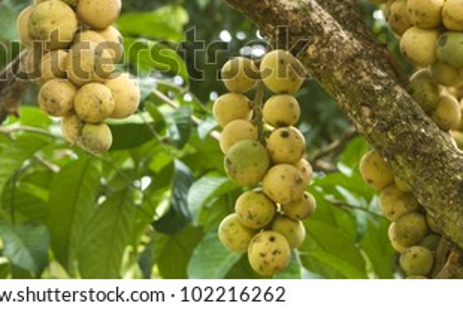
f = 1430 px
[request] Now find how far the fruit bunch hanging seen at column 409, row 14 is from the green leaf seen at column 72, row 206. (Unit: feet) Tell me briefly.
[reply] It's about 1.8 feet.
[request] Now find how far the surface at column 12, row 205 is from the surface at column 405, row 166. (Unit: feet) Tell me briefly.
[reply] It's about 2.0 feet.
[request] Now find how far the surface at column 2, row 100 is from the surface at column 266, row 70. (Unit: feet) Tell me briefly.
[reply] It's about 1.4 feet.
[request] Camera distance of the fruit bunch hanging seen at column 409, row 14? (Unit: feet) Tell me briefly.
[reply] Its depth is about 3.7 feet.
[request] Check whether the surface at column 266, row 70 lies at a greater depth than the surface at column 12, row 205. (Y/N)
[reply] N
[request] In this photo, does the surface at column 2, row 100 lie less than 7 feet from the point the shot was taken from? (Y/N)
[reply] Y
[request] Is it the case that the surface at column 405, row 166 lies farther from the camera than the green leaf seen at column 72, row 206? (Y/N)
[reply] N
